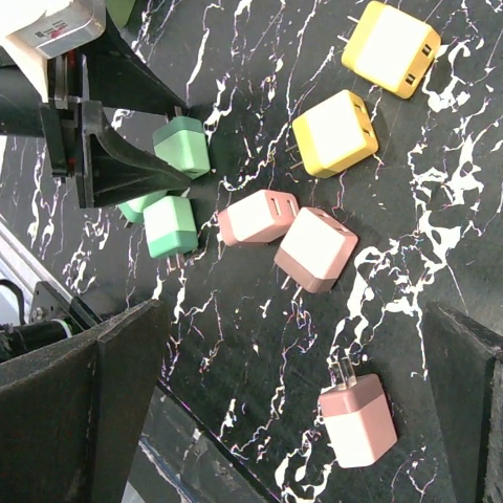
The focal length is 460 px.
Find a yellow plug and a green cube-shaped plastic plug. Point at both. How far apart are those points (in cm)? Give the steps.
Yellow plug: pixel (394, 44), depth ≈ 26.0 cm
Green cube-shaped plastic plug: pixel (172, 233), depth ≈ 37.9 cm
Gap across the image ≈ 19.4 cm
Depth gap = 37.9 − 26.0 = 11.9 cm
Straight-line distance = √(gap across the image² + depth gap²) = √(19.4² + 11.9²) = 22.8 cm
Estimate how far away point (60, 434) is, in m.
0.09
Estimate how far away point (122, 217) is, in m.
0.46
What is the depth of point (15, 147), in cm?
60.3
